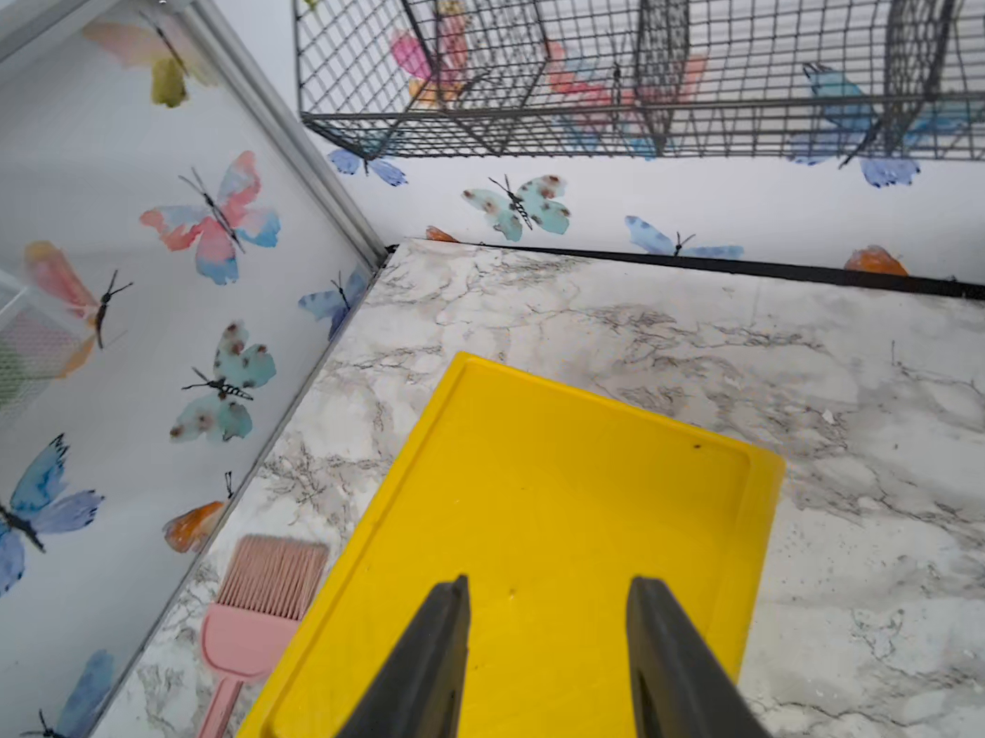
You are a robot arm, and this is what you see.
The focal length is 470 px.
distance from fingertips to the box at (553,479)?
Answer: About 0.134 m from the box at (553,479).
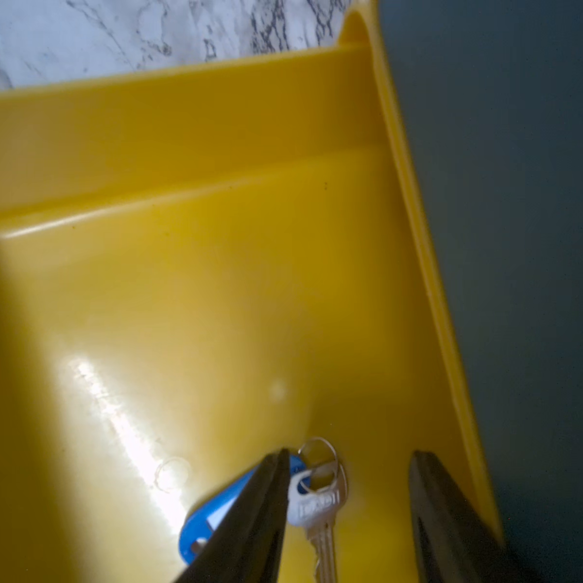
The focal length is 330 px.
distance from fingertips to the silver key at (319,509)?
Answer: About 0.039 m from the silver key at (319,509).
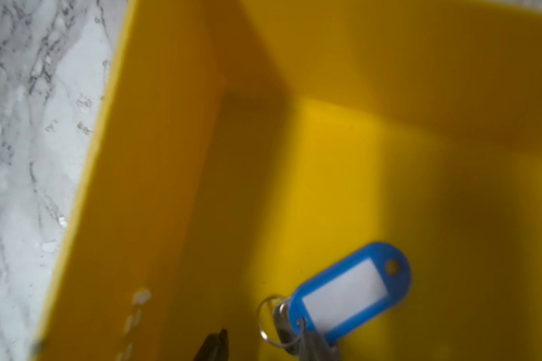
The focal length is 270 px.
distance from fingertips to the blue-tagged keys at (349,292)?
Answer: About 0.039 m from the blue-tagged keys at (349,292).
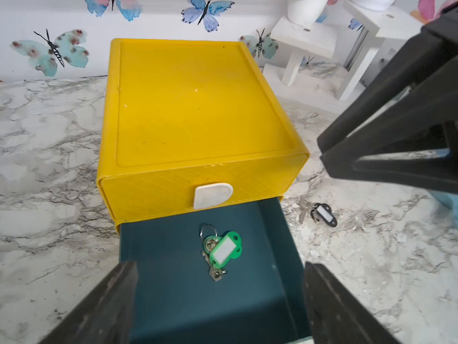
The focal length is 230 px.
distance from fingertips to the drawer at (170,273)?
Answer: About 0.204 m from the drawer at (170,273).
